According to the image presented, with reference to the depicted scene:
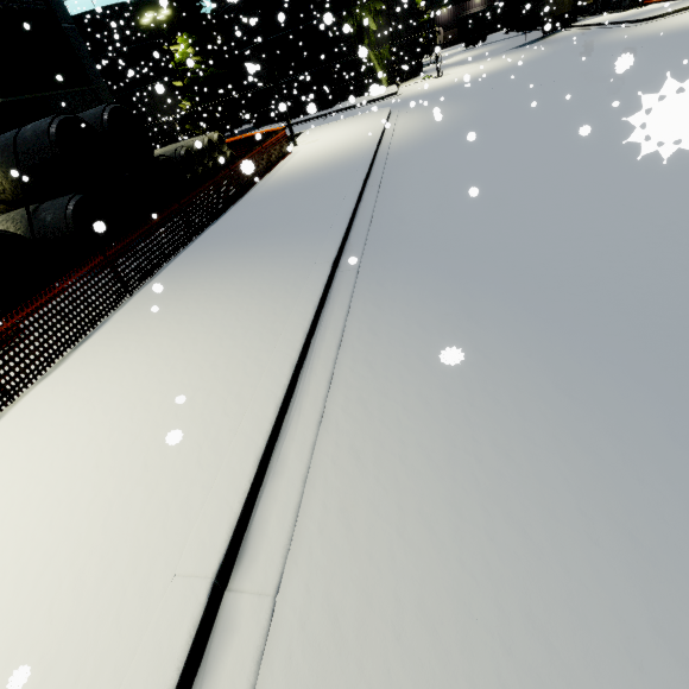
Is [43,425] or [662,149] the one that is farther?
[43,425]

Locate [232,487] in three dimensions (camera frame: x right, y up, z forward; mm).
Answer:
(-970, -1228, 3252)

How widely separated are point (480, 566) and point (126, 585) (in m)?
2.58

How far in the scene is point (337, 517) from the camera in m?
3.15

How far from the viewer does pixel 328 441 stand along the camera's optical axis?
12.4ft

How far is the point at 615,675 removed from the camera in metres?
2.08

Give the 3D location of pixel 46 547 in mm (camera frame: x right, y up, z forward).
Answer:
(-2613, -1774, 3271)

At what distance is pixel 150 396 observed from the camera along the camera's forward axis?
15.5 feet

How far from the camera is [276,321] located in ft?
17.8

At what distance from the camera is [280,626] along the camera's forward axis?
262cm

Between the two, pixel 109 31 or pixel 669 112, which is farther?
pixel 109 31

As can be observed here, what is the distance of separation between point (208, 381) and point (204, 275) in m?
3.75

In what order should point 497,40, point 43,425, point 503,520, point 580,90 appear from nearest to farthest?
point 503,520 → point 43,425 → point 580,90 → point 497,40

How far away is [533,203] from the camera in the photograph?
7.06 meters

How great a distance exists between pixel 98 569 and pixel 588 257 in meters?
6.45

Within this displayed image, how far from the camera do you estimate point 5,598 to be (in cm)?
298

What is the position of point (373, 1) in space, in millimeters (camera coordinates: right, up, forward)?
(2297, 27625, 30360)

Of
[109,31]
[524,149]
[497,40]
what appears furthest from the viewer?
[497,40]

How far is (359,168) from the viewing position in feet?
37.9

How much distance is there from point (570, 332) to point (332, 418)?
2.74m

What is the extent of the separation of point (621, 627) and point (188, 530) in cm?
296

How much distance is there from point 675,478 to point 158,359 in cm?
571

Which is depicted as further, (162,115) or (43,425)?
(162,115)
